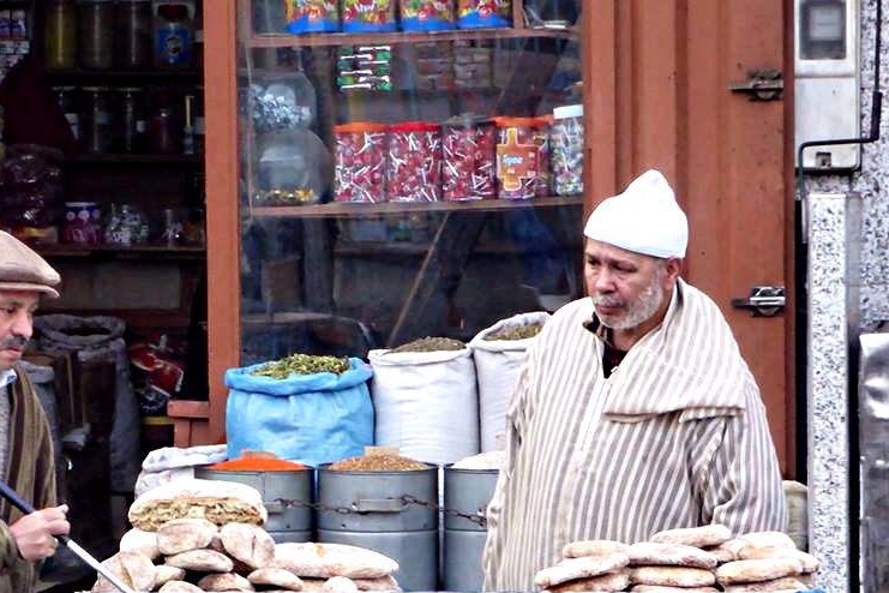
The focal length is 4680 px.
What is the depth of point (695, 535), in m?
10.047
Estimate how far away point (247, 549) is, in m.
10.187
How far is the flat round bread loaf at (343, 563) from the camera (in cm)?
1043.7
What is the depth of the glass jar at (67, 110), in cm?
2346.9
